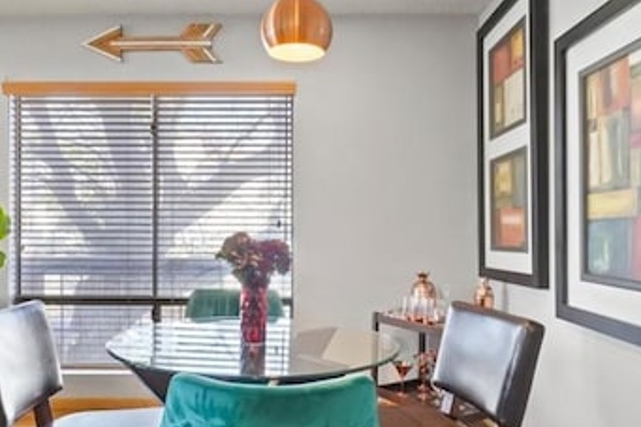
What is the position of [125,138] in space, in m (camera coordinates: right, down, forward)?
(-1.25, -0.47, 3.65)

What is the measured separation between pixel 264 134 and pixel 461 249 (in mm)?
1447

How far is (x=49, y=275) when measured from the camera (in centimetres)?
360

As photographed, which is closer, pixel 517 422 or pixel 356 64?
pixel 517 422

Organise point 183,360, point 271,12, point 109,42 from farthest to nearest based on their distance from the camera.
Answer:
point 109,42, point 271,12, point 183,360

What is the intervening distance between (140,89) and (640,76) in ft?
9.11

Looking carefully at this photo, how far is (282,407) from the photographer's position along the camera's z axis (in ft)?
3.45

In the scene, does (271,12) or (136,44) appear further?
(136,44)

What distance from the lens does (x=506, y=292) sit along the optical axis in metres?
3.17

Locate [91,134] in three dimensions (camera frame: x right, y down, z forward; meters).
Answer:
(-1.47, -0.50, 3.65)

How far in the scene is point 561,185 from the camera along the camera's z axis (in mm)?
2396

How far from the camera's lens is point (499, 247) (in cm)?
319

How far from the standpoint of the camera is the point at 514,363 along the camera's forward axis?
1694mm

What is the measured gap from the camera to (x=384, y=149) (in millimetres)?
3676

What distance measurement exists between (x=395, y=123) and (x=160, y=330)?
2.14 m

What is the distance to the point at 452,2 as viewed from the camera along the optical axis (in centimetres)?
349

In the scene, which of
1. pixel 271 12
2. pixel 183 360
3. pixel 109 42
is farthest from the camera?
pixel 109 42

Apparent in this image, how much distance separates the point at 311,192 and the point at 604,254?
1920mm

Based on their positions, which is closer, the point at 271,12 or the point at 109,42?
the point at 271,12

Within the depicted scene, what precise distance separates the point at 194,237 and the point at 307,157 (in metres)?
0.88

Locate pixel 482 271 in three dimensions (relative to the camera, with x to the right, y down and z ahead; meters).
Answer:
(0.96, 0.35, 3.44)

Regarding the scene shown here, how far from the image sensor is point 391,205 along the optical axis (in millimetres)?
3665

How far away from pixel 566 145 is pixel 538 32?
2.08 feet
